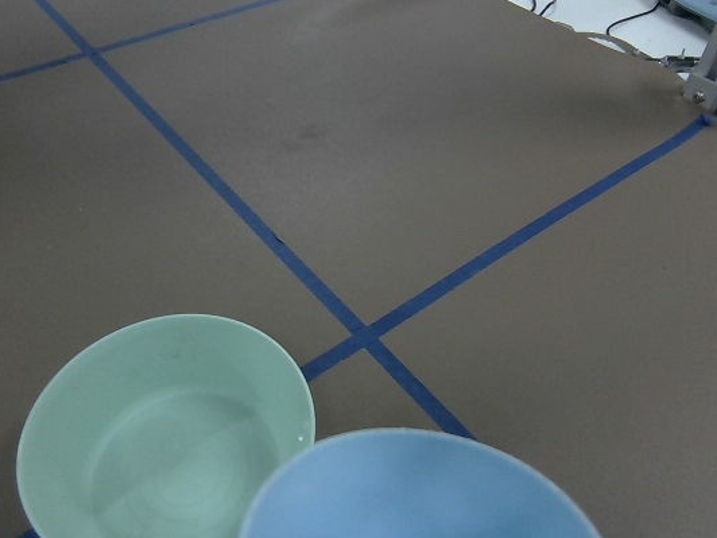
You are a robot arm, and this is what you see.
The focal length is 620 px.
range to point (601, 15): 88.0 cm.
3D dist the bowl at (167, 463) to point (88, 444): 3.7 cm.
